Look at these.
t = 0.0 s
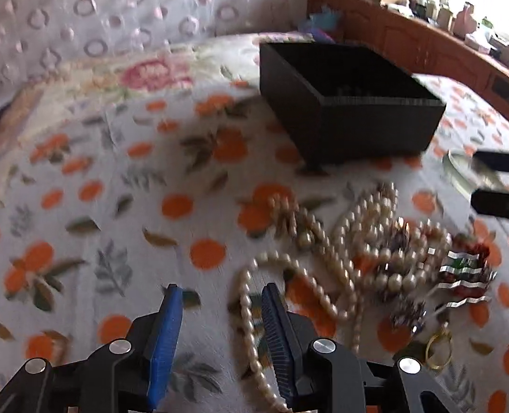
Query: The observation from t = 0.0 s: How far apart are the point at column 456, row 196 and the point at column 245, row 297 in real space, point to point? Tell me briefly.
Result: approx 19.6 centimetres
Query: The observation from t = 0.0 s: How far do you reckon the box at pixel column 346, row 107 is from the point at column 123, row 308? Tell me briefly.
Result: Straight line: 17.9 centimetres.
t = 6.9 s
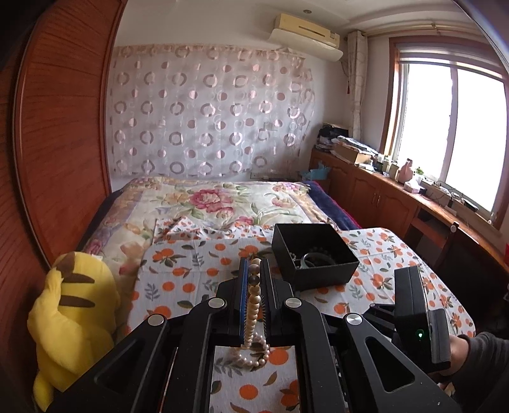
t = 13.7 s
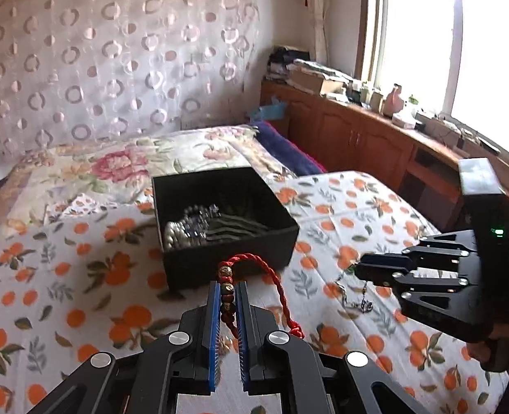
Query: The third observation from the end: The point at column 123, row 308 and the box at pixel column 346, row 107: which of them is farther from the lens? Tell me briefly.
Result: The box at pixel column 346, row 107 is further away.
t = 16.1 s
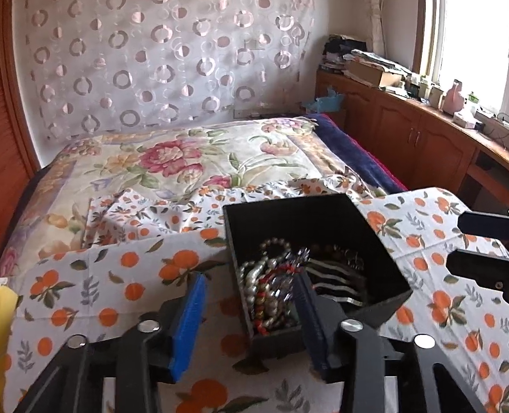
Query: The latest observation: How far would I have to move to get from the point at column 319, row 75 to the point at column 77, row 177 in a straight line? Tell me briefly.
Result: I get 198.5 centimetres.
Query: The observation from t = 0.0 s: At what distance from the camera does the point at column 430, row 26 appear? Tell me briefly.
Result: 110.4 centimetres.
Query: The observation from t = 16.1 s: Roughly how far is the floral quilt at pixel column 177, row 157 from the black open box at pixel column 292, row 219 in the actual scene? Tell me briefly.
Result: Roughly 84.8 centimetres in a straight line.
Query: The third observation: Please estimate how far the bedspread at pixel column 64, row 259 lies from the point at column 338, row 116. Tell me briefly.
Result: Somewhere around 166.1 centimetres.
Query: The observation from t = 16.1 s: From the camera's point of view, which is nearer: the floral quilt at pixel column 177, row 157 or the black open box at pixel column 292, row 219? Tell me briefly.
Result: Going with the black open box.
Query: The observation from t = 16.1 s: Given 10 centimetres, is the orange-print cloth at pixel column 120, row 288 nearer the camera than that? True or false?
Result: False.
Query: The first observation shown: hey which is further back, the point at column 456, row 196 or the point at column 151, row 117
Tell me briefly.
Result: The point at column 151, row 117, by depth.
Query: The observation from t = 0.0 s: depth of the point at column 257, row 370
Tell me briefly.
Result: Estimated at 11.9 centimetres.
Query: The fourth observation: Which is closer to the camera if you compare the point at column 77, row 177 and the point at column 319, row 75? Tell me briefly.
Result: The point at column 77, row 177 is closer to the camera.
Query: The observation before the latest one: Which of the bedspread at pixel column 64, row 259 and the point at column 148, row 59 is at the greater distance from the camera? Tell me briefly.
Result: The point at column 148, row 59, I'd say.
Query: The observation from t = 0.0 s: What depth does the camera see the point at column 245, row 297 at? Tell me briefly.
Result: About 14.4 centimetres.
